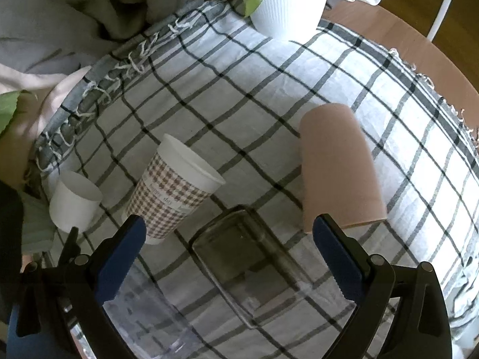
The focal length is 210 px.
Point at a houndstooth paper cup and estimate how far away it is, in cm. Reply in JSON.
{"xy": [178, 180], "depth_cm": 16.1}
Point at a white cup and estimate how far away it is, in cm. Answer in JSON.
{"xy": [75, 199], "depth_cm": 18.8}
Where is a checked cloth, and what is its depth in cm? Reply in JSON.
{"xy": [202, 78], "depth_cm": 27.0}
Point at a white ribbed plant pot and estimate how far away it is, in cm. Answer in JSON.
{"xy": [299, 16], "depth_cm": 22.1}
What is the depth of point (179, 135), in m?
0.25
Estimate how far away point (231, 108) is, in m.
0.25
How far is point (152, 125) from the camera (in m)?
0.26
